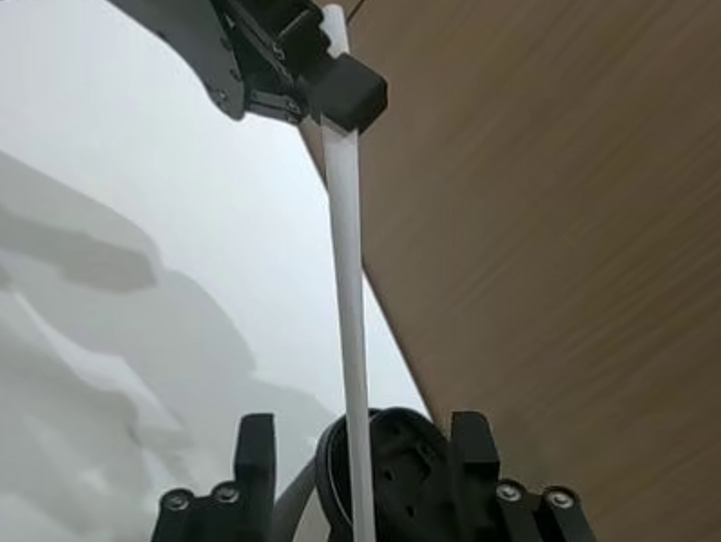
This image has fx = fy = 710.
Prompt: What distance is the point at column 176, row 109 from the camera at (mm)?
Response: 576 mm.

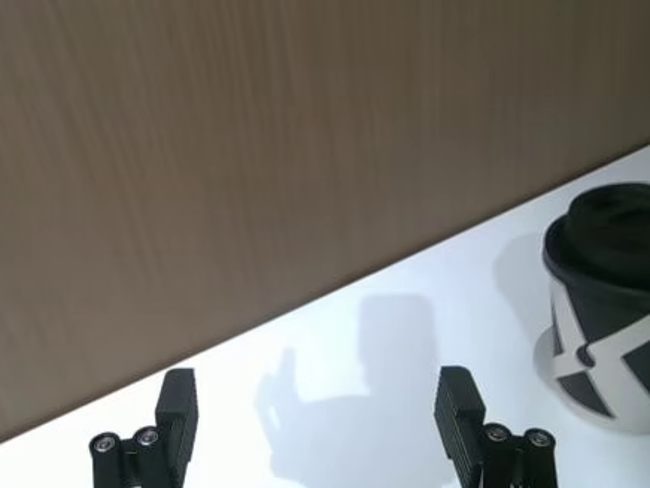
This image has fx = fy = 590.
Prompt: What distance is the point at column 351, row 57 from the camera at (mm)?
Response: 384 mm.

